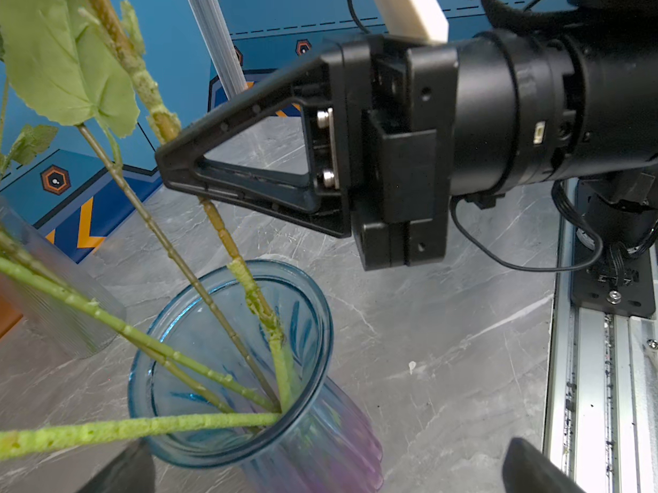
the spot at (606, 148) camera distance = 0.14 m
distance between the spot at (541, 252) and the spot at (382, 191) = 0.40 m
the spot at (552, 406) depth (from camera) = 0.32 m
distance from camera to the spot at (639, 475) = 0.28 m
